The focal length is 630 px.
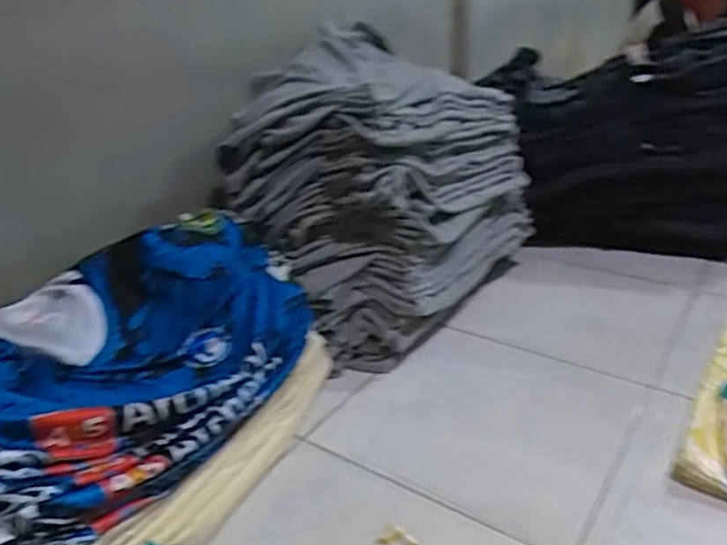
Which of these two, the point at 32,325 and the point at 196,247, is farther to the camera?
the point at 196,247

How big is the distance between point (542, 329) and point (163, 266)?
0.716 metres

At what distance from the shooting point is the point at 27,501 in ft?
1.807

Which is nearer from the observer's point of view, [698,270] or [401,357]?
[401,357]

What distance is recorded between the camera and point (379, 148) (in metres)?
0.893

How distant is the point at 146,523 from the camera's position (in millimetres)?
661

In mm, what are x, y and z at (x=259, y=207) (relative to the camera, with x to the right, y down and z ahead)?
(-154, -96, 932)

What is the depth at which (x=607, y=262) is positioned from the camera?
133.3 centimetres

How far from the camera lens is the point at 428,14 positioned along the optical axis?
132.6 cm

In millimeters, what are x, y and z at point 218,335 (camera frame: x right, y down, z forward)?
(-187, 81, 810)

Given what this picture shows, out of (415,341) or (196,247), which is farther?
(415,341)

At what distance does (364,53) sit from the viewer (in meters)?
1.045

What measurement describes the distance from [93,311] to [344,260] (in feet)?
1.197

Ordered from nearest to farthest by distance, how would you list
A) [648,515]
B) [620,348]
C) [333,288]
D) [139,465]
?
[139,465] → [648,515] → [333,288] → [620,348]

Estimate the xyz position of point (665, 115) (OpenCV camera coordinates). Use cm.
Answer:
(56.9, -29.5, 118.3)

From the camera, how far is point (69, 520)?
57.8 centimetres

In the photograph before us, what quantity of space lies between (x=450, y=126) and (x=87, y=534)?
75.7 cm

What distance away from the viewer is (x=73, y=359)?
0.744 meters

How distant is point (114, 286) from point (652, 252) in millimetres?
1069

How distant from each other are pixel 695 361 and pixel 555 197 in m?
0.421

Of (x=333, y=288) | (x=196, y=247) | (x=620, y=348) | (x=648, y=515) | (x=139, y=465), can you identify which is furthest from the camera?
(x=620, y=348)

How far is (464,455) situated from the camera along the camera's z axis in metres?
0.873

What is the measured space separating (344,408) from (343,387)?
0.176 feet
